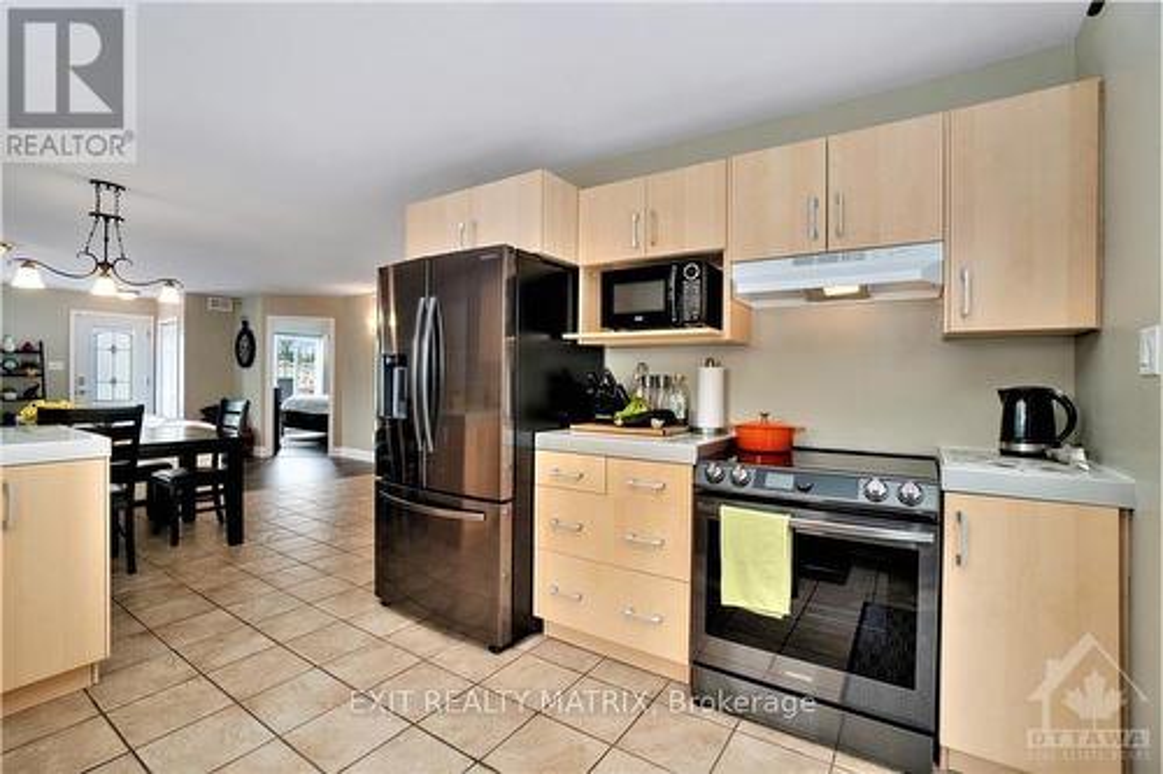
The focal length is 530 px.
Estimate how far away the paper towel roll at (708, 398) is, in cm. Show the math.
Opposite edges: (711, 364), (710, 433)
Real size ≈ 32.7 cm
Size in the image = √((711 − 710)² + (433 − 364)²) = 69 px
Depth = focal length × real size / size in the image = 530 × 32.7 / 69 = 251.2 cm
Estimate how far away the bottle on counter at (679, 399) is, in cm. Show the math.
Opposite edges: (680, 374), (680, 423)
Real size ≈ 24.6 cm
Size in the image = 423 − 374 = 49 px
Depth = focal length × real size / size in the image = 530 × 24.6 / 49 = 266.1 cm
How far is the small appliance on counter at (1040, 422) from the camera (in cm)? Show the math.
Opposite edges: (1000, 421), (1078, 420)
Real size ≈ 26.8 cm
Size in the image = √((1078 − 1000)² + (421 − 420)²) = 78 px
Depth = focal length × real size / size in the image = 530 × 26.8 / 78 = 182.1 cm
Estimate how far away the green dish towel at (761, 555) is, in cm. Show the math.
Opposite edges: (757, 509), (757, 614)
Real size ≈ 36.6 cm
Size in the image = 614 − 509 = 105 px
Depth = focal length × real size / size in the image = 530 × 36.6 / 105 = 184.7 cm
